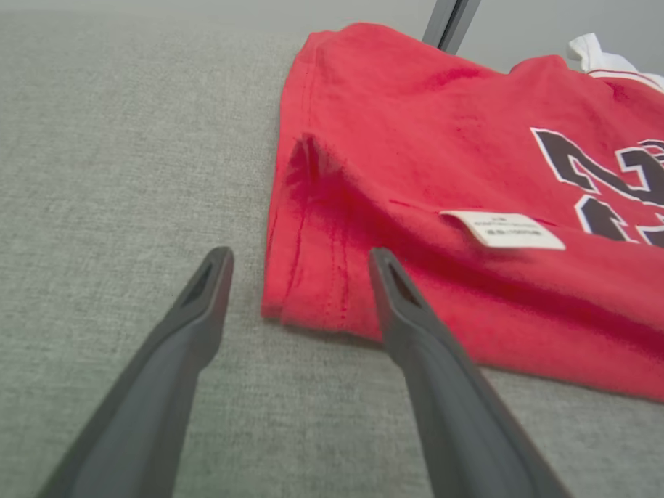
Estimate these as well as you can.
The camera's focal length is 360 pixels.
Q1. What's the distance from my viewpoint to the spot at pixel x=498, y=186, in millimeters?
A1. 179

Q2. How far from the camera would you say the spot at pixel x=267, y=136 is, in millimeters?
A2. 179

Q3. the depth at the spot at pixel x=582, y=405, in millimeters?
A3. 122

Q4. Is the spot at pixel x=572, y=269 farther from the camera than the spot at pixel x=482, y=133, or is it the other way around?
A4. spot at pixel x=482, y=133

